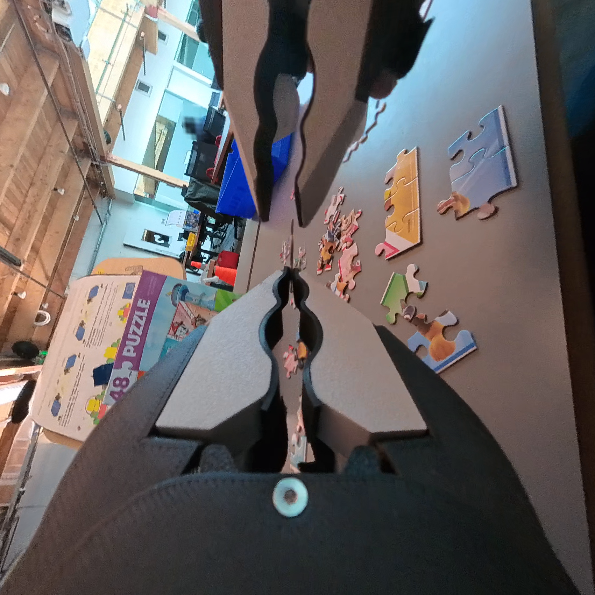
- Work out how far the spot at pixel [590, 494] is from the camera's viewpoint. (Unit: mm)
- It's about 116 millimetres away.
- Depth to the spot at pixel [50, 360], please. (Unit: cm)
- Roughly 53.1 centimetres.
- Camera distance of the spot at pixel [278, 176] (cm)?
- Roughly 66.6 centimetres.
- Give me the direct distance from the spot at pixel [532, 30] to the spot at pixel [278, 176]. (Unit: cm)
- roughly 53.2 centimetres
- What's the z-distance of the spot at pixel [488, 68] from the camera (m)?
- Approximately 0.210 metres.
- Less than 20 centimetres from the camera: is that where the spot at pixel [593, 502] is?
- yes
